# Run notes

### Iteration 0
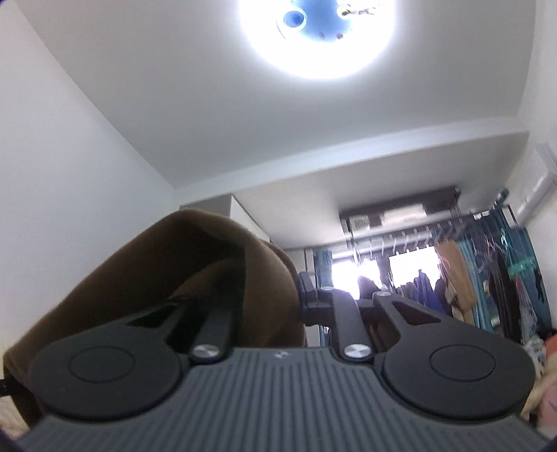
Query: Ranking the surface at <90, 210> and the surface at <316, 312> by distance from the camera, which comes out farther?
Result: surface at <90, 210>
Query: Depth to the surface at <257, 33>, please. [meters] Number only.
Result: 1.09
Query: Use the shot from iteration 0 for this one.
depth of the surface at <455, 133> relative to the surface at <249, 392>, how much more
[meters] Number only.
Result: 1.45
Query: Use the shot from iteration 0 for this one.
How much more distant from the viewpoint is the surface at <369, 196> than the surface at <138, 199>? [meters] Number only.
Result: 0.40

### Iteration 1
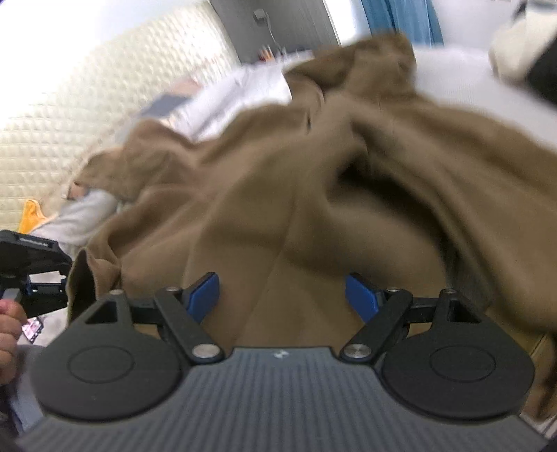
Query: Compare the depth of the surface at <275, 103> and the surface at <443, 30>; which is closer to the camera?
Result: surface at <275, 103>
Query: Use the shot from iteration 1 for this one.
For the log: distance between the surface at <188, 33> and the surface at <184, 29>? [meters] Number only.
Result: 0.03

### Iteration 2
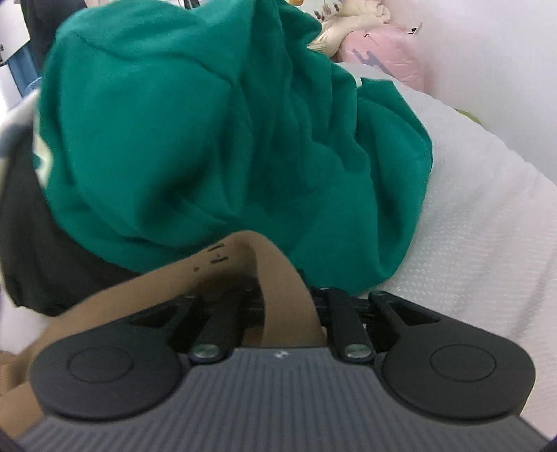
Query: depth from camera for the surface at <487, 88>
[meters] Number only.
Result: 0.90
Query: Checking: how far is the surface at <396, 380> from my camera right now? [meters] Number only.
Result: 0.04

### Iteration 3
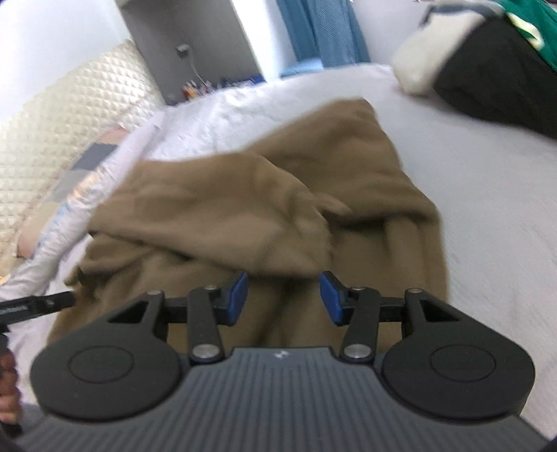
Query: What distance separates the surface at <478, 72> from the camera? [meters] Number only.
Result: 0.32

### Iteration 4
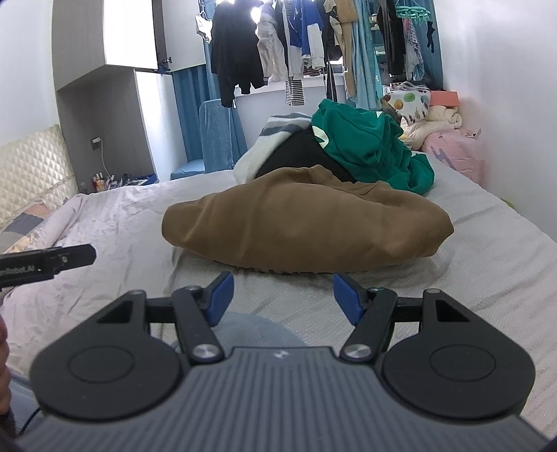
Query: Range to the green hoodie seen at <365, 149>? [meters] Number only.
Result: 0.62
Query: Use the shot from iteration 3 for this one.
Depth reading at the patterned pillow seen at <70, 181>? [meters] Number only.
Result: 0.72
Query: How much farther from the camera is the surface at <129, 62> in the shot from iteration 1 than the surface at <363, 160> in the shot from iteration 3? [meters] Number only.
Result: 0.53
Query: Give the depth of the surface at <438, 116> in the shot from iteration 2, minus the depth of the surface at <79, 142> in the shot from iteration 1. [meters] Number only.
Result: -0.41
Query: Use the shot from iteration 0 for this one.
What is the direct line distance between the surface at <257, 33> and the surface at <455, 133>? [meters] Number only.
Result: 1.48
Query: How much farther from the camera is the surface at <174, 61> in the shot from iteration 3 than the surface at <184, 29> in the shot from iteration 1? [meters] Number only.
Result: 0.39
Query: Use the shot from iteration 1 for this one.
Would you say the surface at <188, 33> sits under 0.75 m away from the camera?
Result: No.
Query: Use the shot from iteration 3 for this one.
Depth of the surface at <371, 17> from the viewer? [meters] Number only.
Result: 1.65
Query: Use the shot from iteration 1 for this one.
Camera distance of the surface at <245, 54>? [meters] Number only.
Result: 1.32
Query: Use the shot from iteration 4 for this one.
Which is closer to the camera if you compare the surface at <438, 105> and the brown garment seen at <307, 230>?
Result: brown garment seen at <307, 230>
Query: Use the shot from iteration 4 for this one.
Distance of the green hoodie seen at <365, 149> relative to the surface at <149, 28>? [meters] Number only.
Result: 2.19
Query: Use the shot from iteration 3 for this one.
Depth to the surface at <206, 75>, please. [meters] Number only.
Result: 1.58
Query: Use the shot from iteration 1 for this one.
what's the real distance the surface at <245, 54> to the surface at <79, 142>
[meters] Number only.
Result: 1.07
